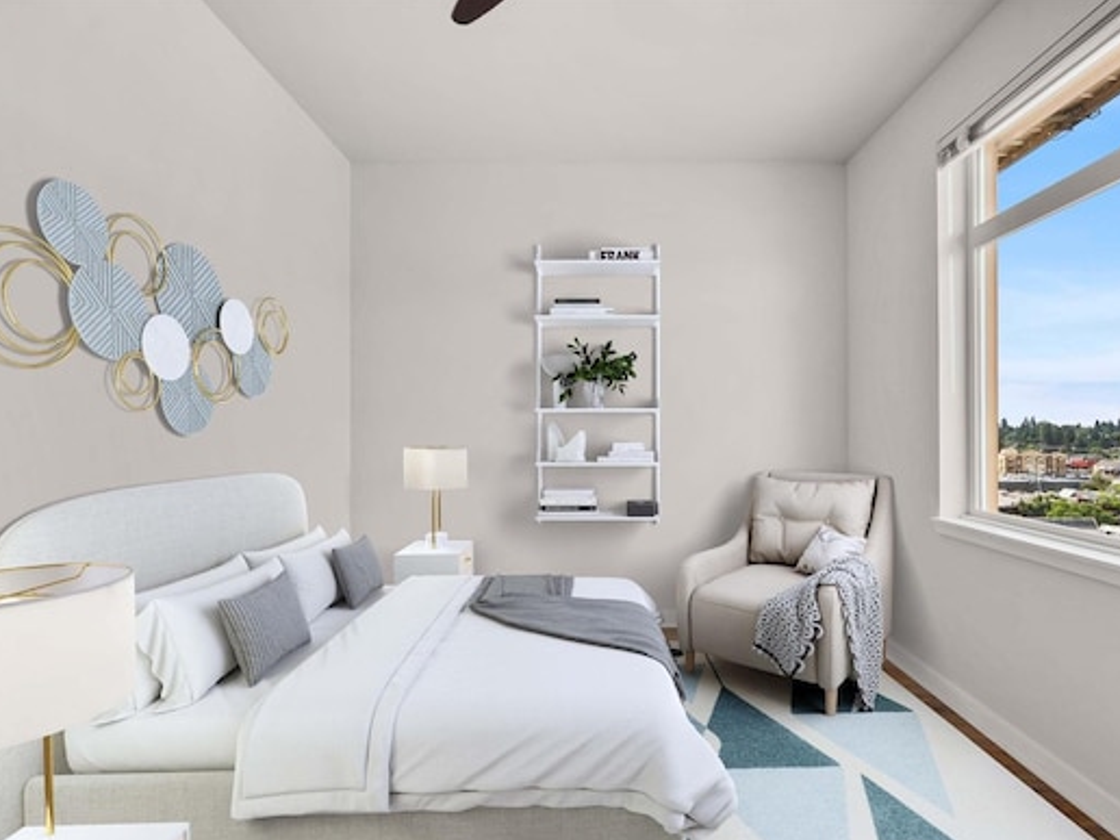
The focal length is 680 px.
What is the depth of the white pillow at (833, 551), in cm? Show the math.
Edge pixels: (795, 568), (864, 540)
True size ≈ 37.7 cm
Size in pixels = √((864 - 795)² + (568 - 540)²) = 74 px
Distance = focal length · true size / size in pixels = 680 · 37.7 / 74 = 346.4 cm
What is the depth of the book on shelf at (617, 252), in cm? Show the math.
Edge pixels: (588, 253), (655, 253)
True size ≈ 40.1 cm
Size in pixels = 655 - 588 = 67 px
Distance = focal length · true size / size in pixels = 680 · 40.1 / 67 = 407.0 cm
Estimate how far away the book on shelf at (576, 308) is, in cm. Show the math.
Edge pixels: (547, 310), (614, 310)
True size ≈ 39.5 cm
Size in pixels = 614 - 547 = 67 px
Distance = focal length · true size / size in pixels = 680 · 39.5 / 67 = 400.9 cm
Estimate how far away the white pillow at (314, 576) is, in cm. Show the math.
Edge pixels: (284, 552), (314, 622)
True size ≈ 30.1 cm
Size in pixels = √((314 - 284)² + (622 - 552)²) = 76 px
Distance = focal length · true size / size in pixels = 680 · 30.1 / 76 = 269.3 cm
